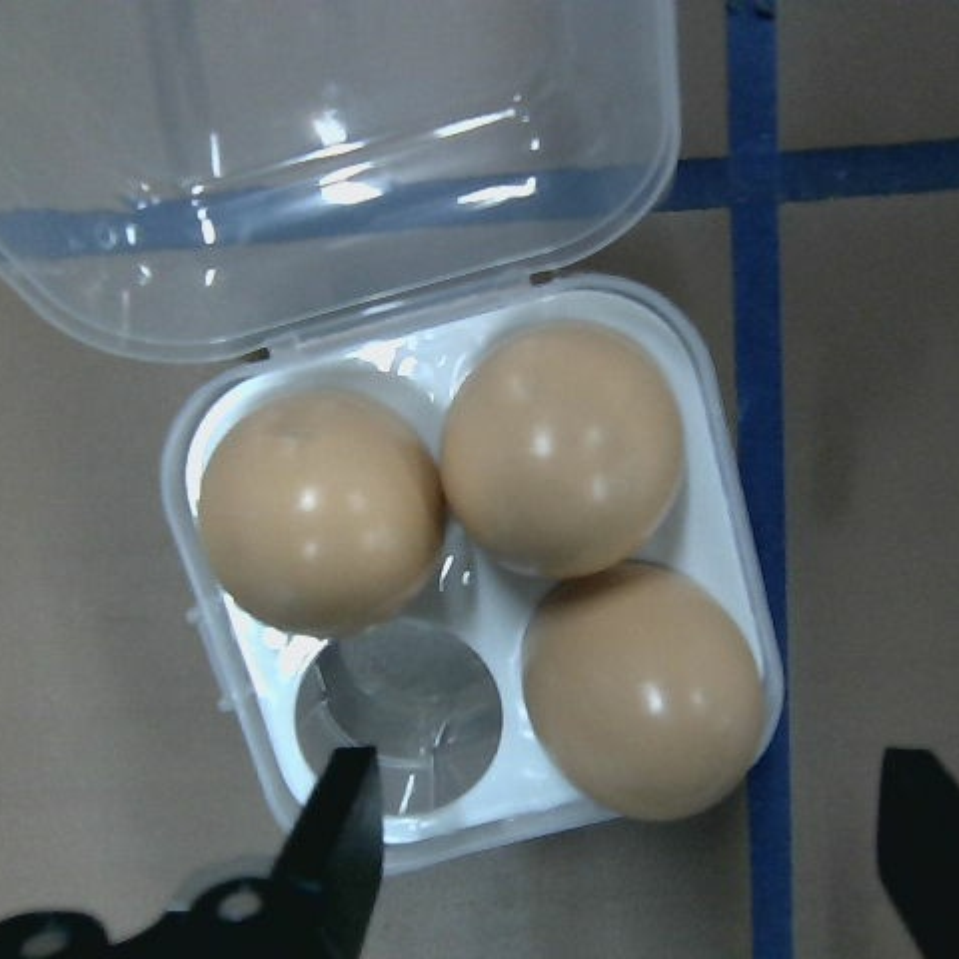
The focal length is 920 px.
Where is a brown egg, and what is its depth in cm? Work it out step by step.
Location: (642, 684)
Opposite edges: (535, 728), (752, 658)
Apparent size = sqrt((752 - 535)**2 + (728 - 658)**2) = 228 px
Actual size ~ 4.0 cm
Distance = focal length * actual size / apparent size = 920 * 4.0 / 228 = 16.1 cm
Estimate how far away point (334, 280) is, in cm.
18.9
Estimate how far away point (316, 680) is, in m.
0.189
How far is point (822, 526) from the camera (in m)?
0.205
